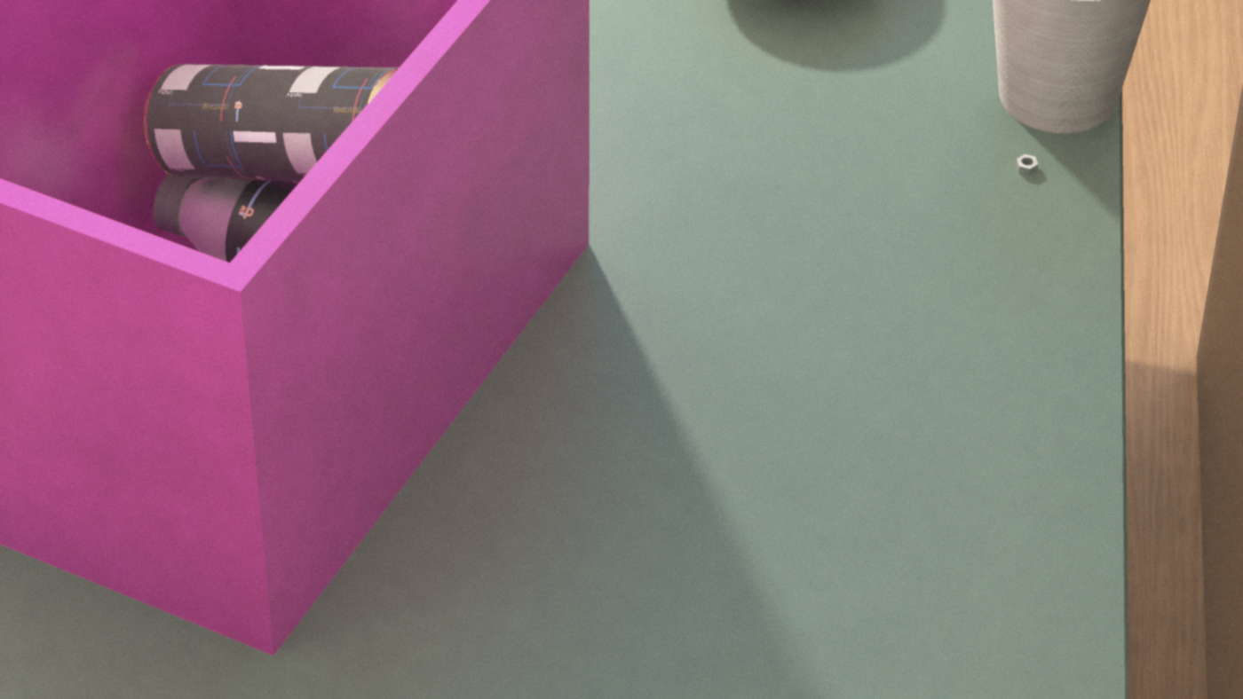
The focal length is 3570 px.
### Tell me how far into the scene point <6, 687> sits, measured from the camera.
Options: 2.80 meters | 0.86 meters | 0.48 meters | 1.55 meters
1.55 meters

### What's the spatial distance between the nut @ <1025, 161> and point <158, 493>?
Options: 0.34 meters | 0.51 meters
0.51 meters

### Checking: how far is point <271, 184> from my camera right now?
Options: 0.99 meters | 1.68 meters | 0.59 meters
1.68 meters

